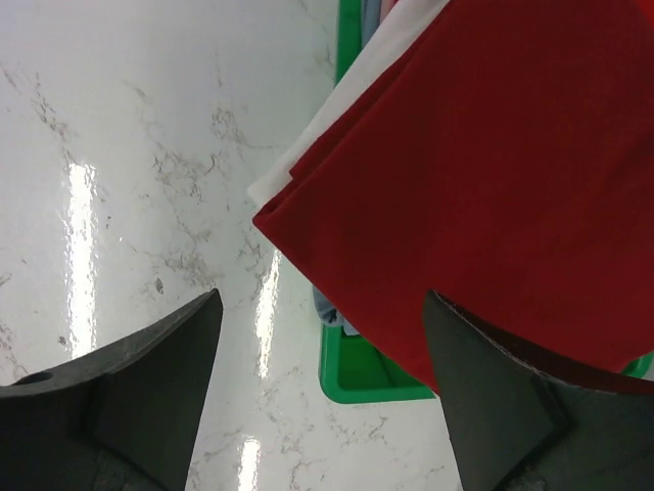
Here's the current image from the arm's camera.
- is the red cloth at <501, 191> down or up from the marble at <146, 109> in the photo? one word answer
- Down.
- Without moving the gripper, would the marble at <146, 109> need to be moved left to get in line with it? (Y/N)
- N.
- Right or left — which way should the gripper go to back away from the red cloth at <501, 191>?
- Left.
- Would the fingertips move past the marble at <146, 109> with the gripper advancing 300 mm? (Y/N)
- Y.
